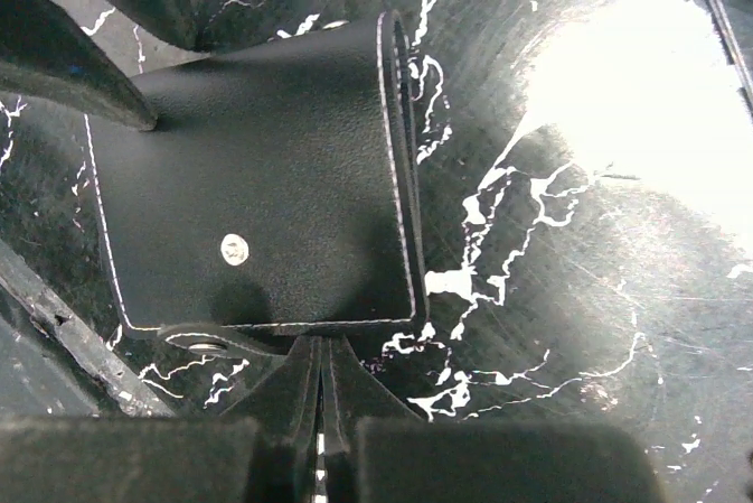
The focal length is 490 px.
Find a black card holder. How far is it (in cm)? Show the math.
Position in the image: (259, 204)
Edges: (244, 51), (267, 333)
Size in pixels = sqrt((267 - 244)^2 + (333 - 51)^2) = 283 px
Actual size: about 7.6 cm
Distance = focal length * actual size / size in pixels = 490 * 7.6 / 283 = 13.2 cm
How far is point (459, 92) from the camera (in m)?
0.12
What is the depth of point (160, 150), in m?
0.14
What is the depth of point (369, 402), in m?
0.09
